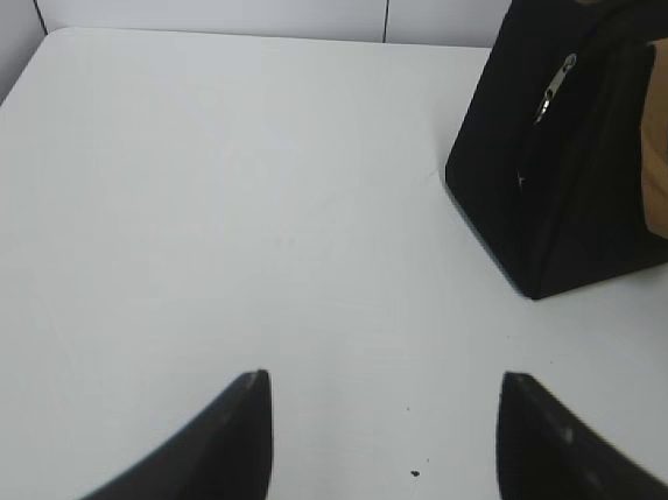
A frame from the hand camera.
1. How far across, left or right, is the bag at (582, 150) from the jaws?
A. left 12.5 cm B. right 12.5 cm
B. right 12.5 cm
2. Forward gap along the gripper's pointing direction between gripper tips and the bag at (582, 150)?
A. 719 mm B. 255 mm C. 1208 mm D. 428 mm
B. 255 mm
